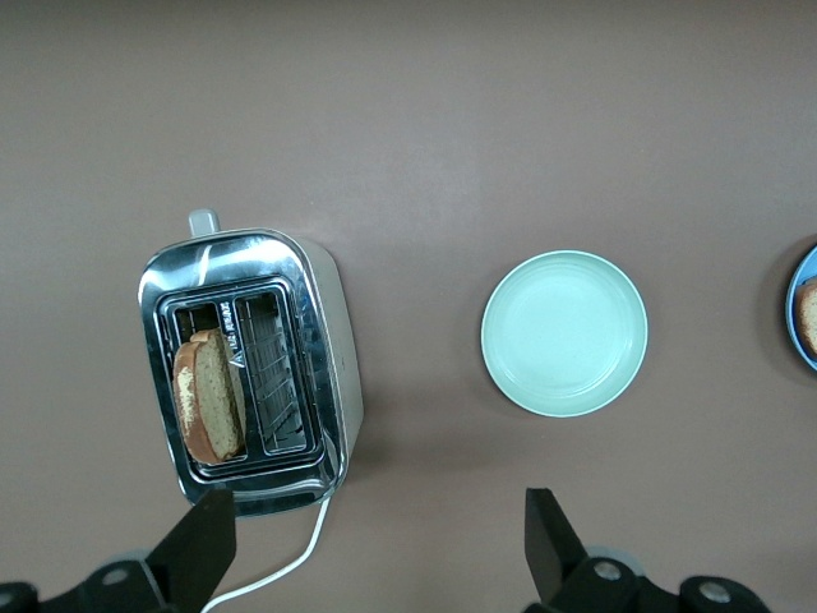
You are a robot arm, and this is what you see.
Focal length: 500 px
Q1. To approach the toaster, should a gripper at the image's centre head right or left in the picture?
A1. left

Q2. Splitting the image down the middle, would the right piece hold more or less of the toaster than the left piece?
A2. less

